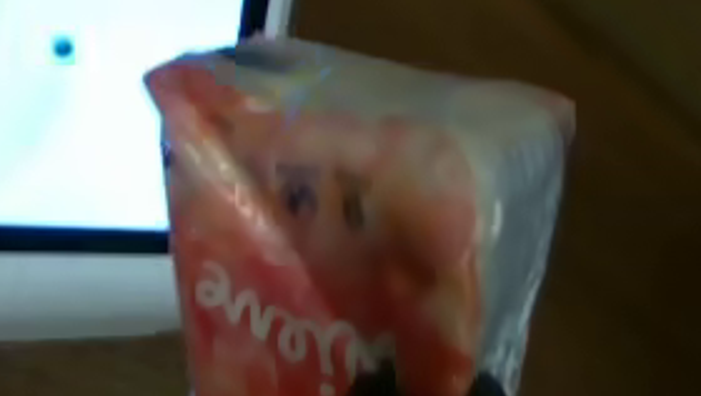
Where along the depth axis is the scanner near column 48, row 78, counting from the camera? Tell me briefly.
Approximately 19 centimetres.
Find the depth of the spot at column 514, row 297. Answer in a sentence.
The camera is 10 centimetres from the spot at column 514, row 297.
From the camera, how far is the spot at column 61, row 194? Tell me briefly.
Somewhere near 19 centimetres.
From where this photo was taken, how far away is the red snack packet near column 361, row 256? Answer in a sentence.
It's 9 centimetres away.
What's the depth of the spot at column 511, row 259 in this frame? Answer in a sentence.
That's 9 centimetres.
